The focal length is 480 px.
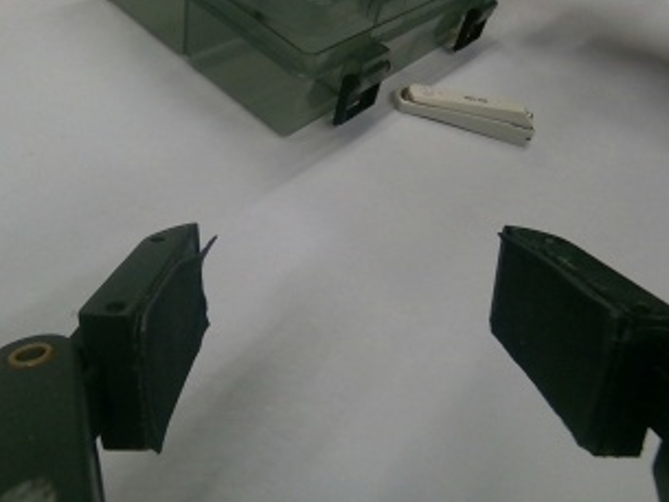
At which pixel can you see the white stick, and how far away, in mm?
(466, 108), 238 mm

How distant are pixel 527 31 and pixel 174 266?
33.3 cm

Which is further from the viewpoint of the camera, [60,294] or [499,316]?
[60,294]

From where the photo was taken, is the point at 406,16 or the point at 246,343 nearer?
the point at 246,343

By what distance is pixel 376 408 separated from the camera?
0.149 m

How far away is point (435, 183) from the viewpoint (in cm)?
21.7

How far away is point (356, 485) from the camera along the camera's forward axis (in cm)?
13.4

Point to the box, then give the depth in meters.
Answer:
[308, 40], 0.173 meters

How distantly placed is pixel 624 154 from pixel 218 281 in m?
0.243

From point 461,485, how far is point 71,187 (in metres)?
0.160

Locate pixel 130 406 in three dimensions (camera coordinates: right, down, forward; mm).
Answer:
(-31, 24, 70)

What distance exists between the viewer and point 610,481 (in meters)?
0.159

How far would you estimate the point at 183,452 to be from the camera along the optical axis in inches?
4.91

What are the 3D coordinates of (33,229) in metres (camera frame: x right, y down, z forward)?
(-0.097, -0.007, 0.147)

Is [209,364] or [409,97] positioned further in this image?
[409,97]

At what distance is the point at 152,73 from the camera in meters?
0.204

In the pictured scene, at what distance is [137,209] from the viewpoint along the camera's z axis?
0.533ft

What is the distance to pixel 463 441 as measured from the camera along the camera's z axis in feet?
0.496

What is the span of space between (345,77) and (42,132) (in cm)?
12.0
